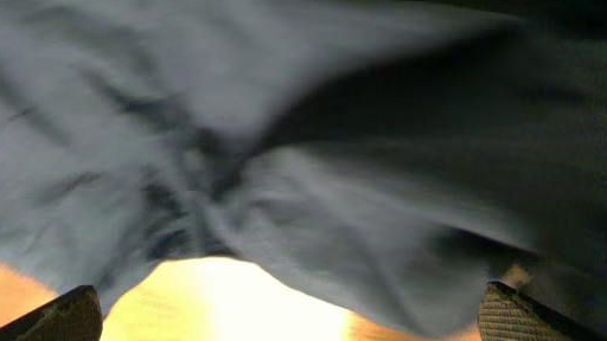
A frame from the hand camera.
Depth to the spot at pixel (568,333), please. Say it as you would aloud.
seven centimetres
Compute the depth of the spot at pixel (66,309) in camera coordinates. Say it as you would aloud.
eight centimetres
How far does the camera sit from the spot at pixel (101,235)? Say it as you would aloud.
thirty-two centimetres
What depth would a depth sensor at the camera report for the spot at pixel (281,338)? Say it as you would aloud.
thirty-six centimetres
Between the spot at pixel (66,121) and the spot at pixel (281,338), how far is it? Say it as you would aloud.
twenty-six centimetres
